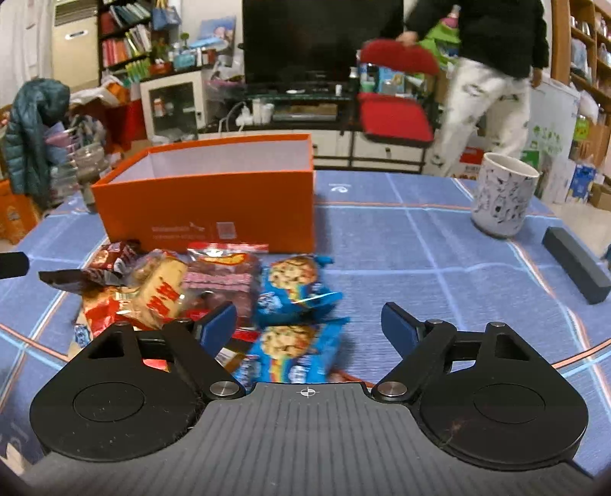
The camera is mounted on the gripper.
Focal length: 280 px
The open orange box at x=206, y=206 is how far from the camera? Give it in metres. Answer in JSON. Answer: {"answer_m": 0.29}
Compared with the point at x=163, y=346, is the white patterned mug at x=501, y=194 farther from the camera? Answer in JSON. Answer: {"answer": true}
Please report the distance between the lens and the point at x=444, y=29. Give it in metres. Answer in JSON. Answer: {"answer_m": 1.24}
